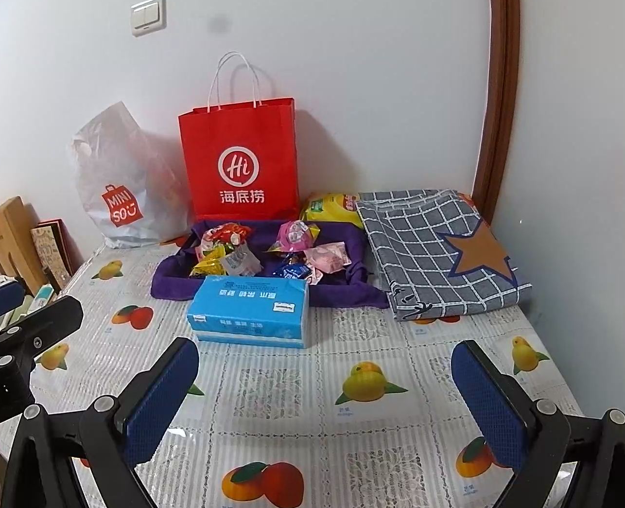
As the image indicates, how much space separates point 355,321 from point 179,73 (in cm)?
62.3

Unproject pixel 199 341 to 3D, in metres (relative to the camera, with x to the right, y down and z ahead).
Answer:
(-0.163, 0.124, 0.394)

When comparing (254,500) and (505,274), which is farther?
(505,274)

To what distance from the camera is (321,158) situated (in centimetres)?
66.2

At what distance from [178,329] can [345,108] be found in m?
0.543

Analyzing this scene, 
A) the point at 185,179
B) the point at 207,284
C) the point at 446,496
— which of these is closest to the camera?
the point at 446,496

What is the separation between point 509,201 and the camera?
59.5 cm

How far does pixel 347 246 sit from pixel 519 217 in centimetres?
41.2

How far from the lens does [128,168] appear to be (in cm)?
49.3

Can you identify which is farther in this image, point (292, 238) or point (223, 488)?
point (292, 238)

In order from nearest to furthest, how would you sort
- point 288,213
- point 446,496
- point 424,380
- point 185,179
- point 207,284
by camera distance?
point 446,496 < point 424,380 < point 207,284 < point 288,213 < point 185,179

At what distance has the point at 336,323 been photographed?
0.423 metres

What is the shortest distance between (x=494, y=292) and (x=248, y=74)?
2.079ft

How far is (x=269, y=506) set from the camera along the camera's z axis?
21.0 centimetres

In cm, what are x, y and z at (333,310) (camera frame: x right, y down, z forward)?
(3.1, 8.5, 44.3)

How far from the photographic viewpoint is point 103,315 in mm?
426

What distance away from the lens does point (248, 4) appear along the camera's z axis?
45.1 centimetres

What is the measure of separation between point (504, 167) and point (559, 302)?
13.73 inches

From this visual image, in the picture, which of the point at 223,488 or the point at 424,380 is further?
the point at 424,380

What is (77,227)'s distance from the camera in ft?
2.437

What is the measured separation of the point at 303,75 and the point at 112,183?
45.6 centimetres

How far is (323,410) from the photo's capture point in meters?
0.304

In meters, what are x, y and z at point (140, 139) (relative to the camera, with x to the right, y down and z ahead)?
(-0.357, -0.235, 0.513)
